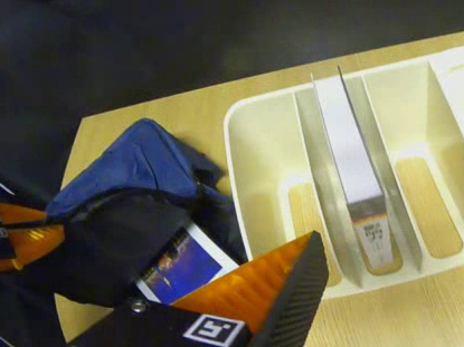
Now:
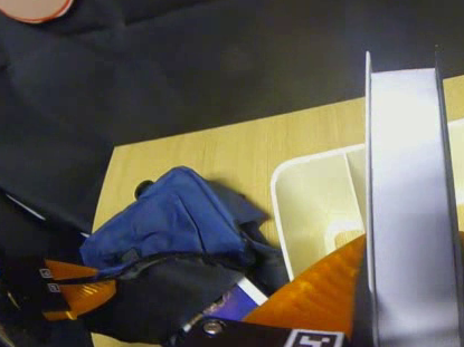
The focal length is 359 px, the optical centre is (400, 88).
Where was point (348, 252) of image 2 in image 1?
moved
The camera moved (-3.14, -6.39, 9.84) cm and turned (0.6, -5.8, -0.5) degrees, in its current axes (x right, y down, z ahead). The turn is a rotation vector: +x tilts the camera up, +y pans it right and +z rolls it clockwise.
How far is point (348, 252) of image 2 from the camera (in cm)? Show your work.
Same point in image 1: it moved, so can't triangulate
Estimated depth ≈ 12.6 cm
